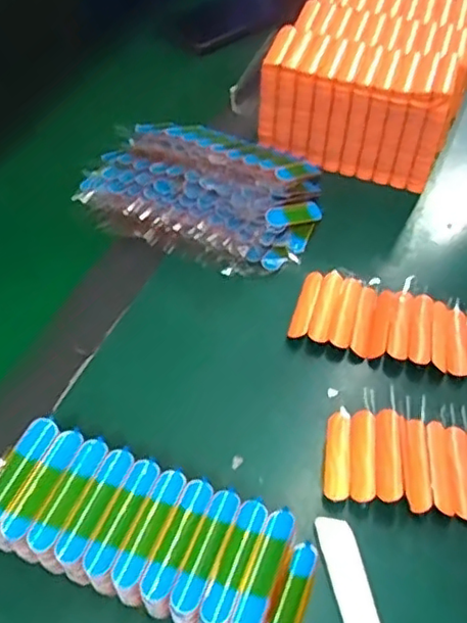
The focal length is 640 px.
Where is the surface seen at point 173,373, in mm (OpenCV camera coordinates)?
(-41, 42, 442)

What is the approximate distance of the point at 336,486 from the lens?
37.6 cm

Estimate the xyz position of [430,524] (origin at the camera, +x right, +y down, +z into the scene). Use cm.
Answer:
(11.5, 12.5, 36.8)

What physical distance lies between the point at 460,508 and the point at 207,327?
0.210m

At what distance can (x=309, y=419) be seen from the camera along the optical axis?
418 millimetres

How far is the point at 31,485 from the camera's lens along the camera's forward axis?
33.9cm

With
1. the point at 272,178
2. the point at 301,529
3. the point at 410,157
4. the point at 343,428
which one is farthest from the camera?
the point at 410,157

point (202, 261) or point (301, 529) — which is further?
point (202, 261)

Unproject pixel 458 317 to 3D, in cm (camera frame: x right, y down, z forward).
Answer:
(16.6, 0.4, 46.7)

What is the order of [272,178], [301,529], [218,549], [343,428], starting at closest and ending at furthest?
[218,549] < [301,529] < [343,428] < [272,178]

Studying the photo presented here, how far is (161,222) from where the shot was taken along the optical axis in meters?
0.510

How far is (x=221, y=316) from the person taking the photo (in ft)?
1.565

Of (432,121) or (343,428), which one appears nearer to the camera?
(343,428)

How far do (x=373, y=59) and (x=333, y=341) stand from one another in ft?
0.839

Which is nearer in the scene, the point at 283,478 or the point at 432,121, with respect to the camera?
the point at 283,478

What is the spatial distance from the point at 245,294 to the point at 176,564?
22.4 centimetres

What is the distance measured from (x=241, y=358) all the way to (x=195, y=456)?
85mm

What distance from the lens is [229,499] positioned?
0.335m

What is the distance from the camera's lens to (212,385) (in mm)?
438

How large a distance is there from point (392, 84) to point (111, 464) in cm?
37.4

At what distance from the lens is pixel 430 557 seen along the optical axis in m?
0.357

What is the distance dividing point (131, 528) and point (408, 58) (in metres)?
0.436

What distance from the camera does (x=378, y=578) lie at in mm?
347
